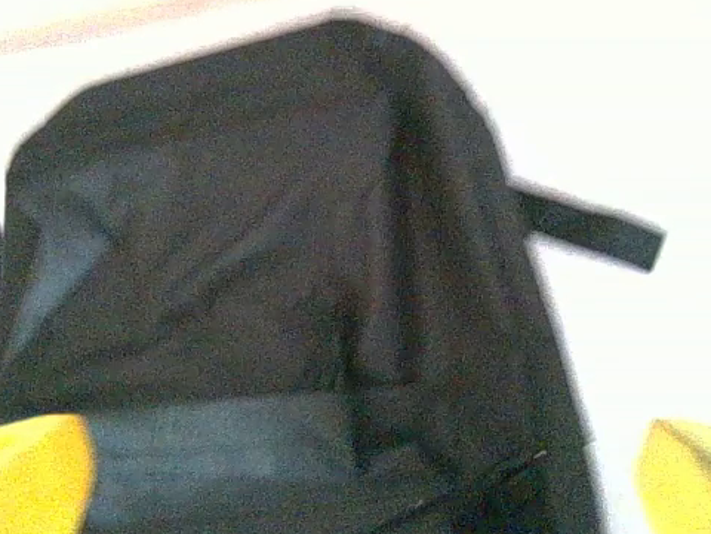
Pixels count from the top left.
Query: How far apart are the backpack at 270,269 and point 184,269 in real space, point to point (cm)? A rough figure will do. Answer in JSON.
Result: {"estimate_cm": 5}
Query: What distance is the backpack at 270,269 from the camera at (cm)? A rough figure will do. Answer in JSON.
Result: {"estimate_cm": 29}
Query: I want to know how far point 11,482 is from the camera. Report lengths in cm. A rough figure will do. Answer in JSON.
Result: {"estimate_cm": 8}
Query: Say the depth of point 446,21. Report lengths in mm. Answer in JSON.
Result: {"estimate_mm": 380}
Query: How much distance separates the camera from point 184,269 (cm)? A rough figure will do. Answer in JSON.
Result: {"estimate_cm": 30}
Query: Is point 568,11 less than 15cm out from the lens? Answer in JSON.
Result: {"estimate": false}
